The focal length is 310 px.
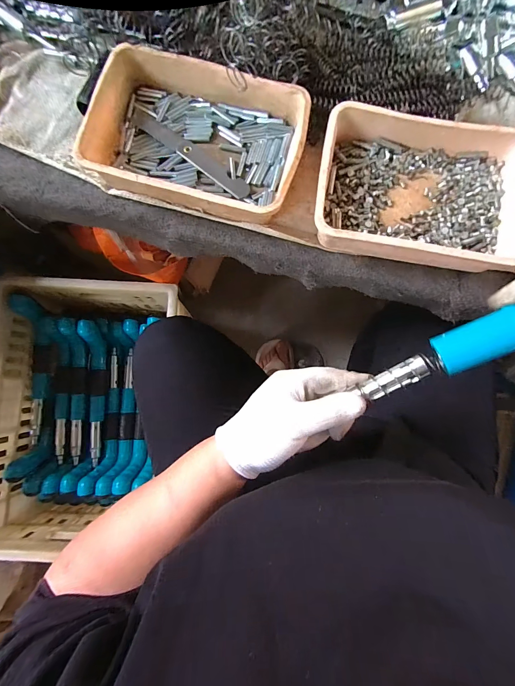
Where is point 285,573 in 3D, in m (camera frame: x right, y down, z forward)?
(0.017, 0.140, 0.189)

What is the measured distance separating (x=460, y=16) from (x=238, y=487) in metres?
0.559

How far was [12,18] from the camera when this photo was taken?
13.36 inches

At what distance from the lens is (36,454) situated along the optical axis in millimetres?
691

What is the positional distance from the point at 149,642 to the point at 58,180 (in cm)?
40.1

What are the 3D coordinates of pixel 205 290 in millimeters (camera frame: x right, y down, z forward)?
(-141, -142, 846)

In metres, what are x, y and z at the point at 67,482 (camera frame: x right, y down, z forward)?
(-0.402, 0.296, 0.658)

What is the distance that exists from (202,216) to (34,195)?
0.600ft

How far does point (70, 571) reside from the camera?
25.5 centimetres

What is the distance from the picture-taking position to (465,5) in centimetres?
35.5

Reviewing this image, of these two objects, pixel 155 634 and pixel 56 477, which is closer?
pixel 155 634

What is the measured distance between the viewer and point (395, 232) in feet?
1.027

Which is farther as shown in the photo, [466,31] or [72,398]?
[72,398]

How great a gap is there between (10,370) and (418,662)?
774 mm

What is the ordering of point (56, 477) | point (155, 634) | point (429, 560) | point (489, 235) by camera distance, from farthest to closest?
point (56, 477), point (489, 235), point (429, 560), point (155, 634)

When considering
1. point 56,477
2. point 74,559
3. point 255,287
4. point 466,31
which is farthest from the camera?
point 255,287

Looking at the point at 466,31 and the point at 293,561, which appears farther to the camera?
the point at 466,31

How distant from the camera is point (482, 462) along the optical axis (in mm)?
401

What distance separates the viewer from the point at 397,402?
16.80 inches

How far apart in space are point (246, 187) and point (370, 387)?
0.237 m

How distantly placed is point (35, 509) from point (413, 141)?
0.979m

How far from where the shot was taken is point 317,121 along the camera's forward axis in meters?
0.326

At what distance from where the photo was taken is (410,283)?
12.61 inches
